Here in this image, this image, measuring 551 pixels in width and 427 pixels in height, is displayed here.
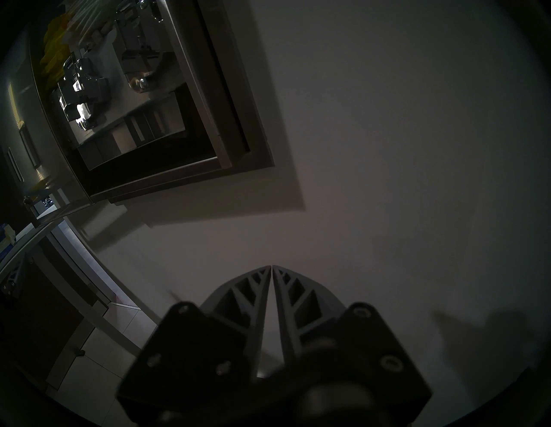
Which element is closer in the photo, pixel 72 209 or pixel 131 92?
pixel 131 92

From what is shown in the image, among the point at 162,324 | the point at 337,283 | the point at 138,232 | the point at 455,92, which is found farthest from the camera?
the point at 138,232

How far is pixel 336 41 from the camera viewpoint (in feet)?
0.57

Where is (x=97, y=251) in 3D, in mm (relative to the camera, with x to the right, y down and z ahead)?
(-485, 110, 520)

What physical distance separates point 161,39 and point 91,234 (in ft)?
1.73

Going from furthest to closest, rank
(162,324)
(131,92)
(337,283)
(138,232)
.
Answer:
1. (138,232)
2. (337,283)
3. (131,92)
4. (162,324)

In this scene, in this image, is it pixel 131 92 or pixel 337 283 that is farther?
pixel 337 283

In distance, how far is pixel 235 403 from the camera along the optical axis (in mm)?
43

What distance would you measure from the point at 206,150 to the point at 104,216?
370 mm

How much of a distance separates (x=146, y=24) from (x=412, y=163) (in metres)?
0.30

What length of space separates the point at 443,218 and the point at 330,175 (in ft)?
0.51

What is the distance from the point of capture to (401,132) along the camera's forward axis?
20.1cm

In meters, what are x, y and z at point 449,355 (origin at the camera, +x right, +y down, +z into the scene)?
(0.411, 0.332, 0.377)

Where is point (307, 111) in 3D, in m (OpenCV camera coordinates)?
(0.037, -0.106, 0.216)

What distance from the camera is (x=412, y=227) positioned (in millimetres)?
254

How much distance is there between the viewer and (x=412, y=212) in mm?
244

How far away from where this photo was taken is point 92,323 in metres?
0.76

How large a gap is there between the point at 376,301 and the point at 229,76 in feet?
1.31

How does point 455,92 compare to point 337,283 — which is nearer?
point 455,92

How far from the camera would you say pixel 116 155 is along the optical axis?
0.26m

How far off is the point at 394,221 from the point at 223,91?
0.26 metres

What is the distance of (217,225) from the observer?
0.34 metres

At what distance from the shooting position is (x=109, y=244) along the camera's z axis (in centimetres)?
47.8
